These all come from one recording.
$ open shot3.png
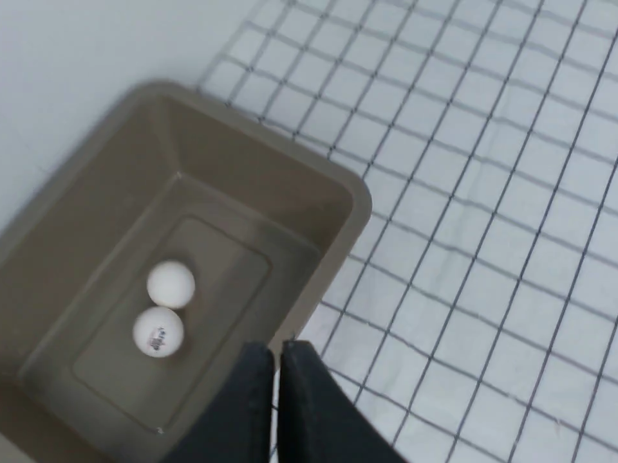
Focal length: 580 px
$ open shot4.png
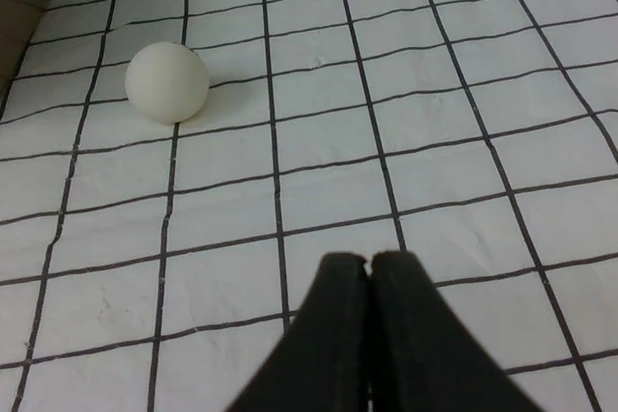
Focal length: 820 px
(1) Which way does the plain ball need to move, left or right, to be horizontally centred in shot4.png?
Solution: Right.
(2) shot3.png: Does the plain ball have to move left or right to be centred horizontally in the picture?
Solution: Right.
